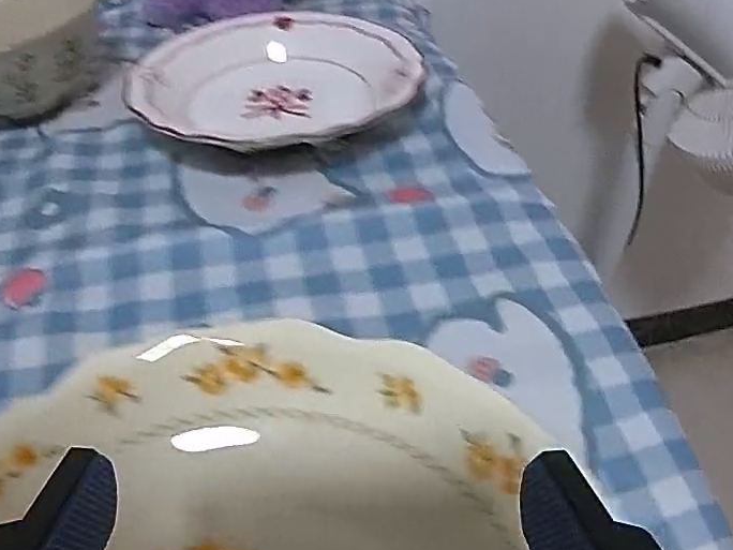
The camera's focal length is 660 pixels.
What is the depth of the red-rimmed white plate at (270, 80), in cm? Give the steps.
Physical span ≈ 17.4 cm
Edge pixels: (125, 100), (422, 59)
Span in pixels = √((422 - 125)² + (100 - 59)²) = 300 px
Depth = focal length · physical span / span in pixels = 660 · 17.4 / 300 = 38.3 cm
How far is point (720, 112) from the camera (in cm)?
52.9
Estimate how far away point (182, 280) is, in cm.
29.0
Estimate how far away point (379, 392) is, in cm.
21.1
